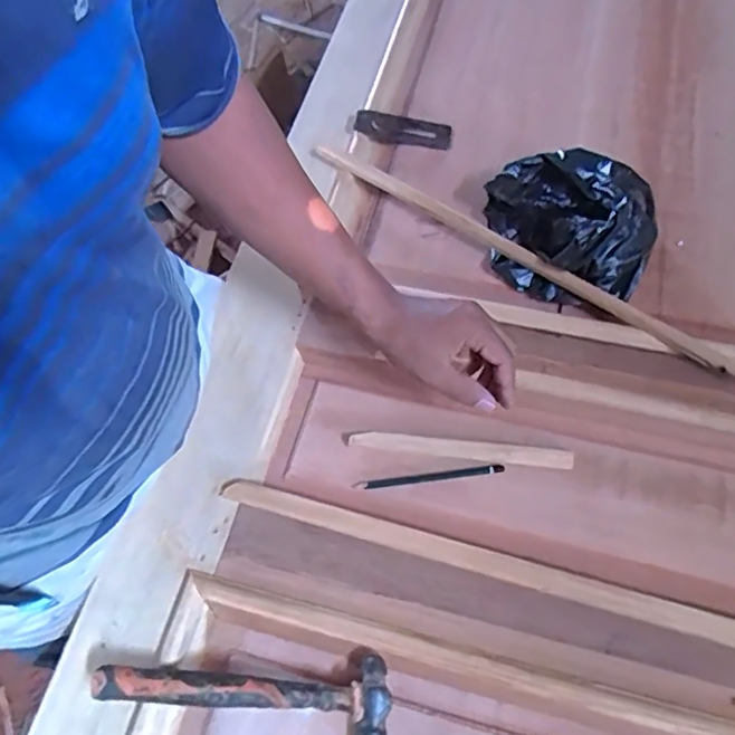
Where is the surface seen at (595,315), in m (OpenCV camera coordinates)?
(0.259, -0.059, 0.713)

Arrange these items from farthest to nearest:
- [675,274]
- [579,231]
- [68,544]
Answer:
[675,274]
[579,231]
[68,544]

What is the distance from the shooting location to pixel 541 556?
0.592 m

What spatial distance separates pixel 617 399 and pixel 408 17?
0.739 m

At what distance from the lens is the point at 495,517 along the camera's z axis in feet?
2.039

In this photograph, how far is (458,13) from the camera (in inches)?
42.95

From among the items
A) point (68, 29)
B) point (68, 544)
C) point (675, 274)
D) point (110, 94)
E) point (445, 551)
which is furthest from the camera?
point (675, 274)

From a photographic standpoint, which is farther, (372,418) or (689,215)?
(689,215)

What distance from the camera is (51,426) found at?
352mm

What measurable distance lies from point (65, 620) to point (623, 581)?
1.743 ft

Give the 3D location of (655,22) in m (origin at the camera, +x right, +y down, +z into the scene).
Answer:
(0.472, -0.565, 1.030)

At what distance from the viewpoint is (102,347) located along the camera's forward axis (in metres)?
0.365

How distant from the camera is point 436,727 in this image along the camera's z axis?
0.540 m

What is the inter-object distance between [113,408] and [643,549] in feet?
1.600

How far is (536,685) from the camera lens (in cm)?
53.3

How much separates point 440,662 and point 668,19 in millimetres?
1051

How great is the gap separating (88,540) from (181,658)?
5.26 inches

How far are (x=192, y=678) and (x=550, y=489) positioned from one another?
37.1 cm

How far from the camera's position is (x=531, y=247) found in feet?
2.441

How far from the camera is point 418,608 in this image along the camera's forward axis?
1.899ft

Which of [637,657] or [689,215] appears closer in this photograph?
[637,657]

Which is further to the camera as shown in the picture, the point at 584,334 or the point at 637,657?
the point at 584,334

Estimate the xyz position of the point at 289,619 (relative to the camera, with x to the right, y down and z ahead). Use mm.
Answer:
(-71, 230, 572)
